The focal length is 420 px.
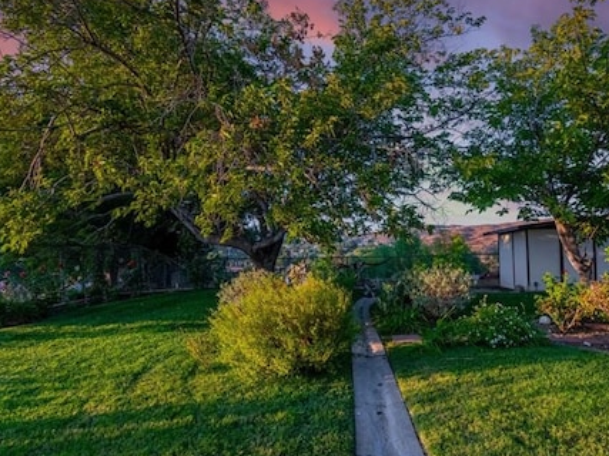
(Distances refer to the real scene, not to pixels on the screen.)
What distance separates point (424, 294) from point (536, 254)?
919cm

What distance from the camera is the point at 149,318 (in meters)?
9.25

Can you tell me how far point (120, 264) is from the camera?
14.0 metres

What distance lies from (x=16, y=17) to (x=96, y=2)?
1336 mm

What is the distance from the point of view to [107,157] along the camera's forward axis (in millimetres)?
9160

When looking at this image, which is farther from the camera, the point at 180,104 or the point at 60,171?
the point at 60,171

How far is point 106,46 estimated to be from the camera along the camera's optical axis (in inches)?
319

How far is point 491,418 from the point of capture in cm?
344

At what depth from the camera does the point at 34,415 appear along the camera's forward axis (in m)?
4.16

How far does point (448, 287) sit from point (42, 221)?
24.9ft

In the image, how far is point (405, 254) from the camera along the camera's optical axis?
15.2 meters

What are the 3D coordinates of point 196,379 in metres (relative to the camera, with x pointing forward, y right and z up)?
(4.95, -1.20, -1.73)

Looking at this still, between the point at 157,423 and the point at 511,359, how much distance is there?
163 inches

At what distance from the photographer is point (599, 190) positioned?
9.37 metres

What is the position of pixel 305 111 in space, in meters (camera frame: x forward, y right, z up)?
(7.63, 0.07, 2.06)

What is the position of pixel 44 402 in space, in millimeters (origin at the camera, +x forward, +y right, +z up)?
(4498, -2538, -1740)

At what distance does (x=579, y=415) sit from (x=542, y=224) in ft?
41.9

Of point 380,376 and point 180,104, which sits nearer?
point 380,376

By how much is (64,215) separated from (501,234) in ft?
48.9

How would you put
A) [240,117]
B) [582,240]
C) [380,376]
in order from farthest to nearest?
[582,240] > [240,117] > [380,376]

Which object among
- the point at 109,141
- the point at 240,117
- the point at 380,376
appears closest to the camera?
the point at 380,376

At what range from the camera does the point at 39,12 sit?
7.63 m
